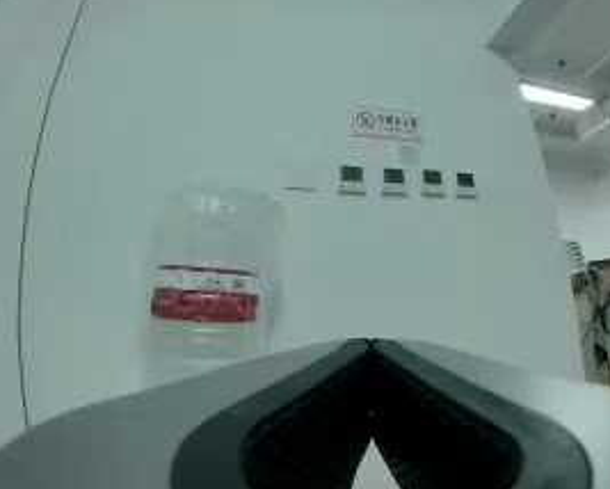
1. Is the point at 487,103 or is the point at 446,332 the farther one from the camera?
The point at 487,103 lies farther out.
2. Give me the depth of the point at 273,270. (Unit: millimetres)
Somewhere near 804 mm.
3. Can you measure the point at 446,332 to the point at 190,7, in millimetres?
I get 1432 mm.
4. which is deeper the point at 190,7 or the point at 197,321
The point at 190,7 lies farther out.
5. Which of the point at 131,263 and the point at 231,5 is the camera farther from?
The point at 231,5 is farther.
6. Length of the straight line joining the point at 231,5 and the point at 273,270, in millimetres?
About 1026 mm, straight-line.
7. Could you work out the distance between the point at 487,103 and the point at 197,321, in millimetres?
Roughly 1278 mm.
